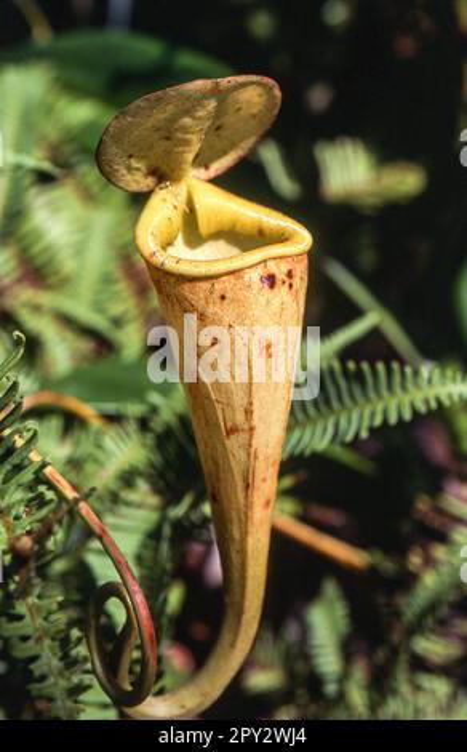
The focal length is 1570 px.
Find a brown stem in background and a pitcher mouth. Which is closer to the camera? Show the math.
Brown stem in background: pixel (279, 519), depth: about 53.2 cm
Pitcher mouth: pixel (213, 231), depth: about 41.7 cm
Compare the depths: 41.7 < 53.2
Closer to the camera: pitcher mouth
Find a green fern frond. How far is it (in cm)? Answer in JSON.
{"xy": [328, 636], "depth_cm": 53.1}
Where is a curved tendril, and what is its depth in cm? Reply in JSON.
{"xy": [130, 629], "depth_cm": 40.1}
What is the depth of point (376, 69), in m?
0.733
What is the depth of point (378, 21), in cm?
72.6
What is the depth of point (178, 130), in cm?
39.5
